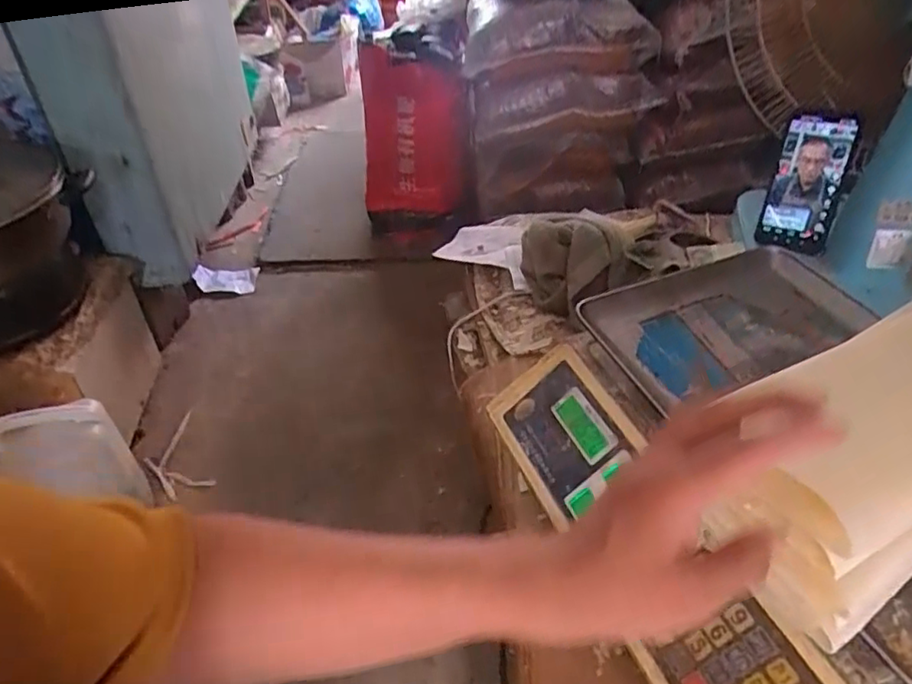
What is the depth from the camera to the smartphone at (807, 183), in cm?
69.8
